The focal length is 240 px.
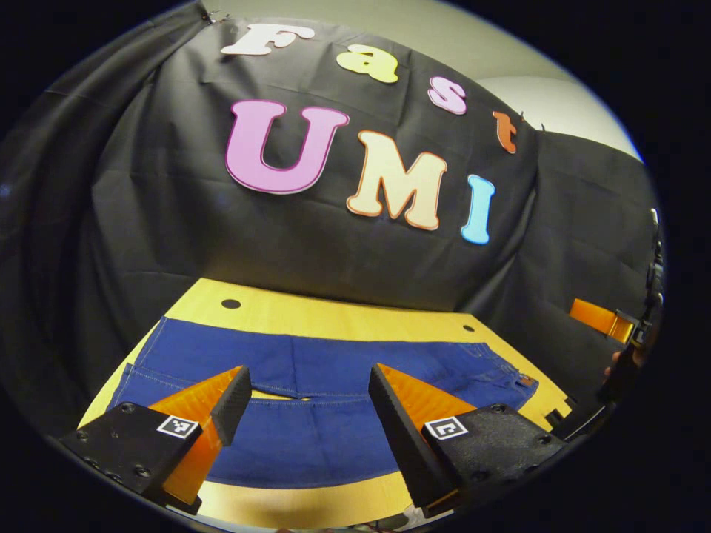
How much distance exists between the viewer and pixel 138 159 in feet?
1.205

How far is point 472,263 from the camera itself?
2.755ft

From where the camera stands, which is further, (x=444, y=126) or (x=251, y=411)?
(x=444, y=126)

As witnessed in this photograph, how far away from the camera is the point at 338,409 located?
0.302m

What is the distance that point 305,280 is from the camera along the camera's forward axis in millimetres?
677

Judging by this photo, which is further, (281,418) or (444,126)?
(444,126)

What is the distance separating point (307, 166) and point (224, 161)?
0.220 metres

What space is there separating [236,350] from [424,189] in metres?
0.692

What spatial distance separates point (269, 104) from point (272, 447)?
31.87 inches

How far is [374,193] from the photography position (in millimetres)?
643

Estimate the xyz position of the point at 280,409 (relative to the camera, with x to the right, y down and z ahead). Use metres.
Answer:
(-0.098, 0.234, 0.271)

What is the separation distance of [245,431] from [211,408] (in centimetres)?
22.6

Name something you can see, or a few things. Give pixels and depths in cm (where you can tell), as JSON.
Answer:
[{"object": "cuffs", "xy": [140, 371], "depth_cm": 20.8}, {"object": "waist", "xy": [511, 374]}, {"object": "yellow desk", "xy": [315, 314], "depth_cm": 61.1}, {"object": "booth wall", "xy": [298, 244], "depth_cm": 63.2}, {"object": "jeans", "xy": [315, 371], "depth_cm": 37.9}]

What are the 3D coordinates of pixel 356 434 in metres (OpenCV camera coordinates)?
(0.015, 0.270, 0.259)

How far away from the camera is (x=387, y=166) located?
0.628m

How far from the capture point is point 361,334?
1.881 ft

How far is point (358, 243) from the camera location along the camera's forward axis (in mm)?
685
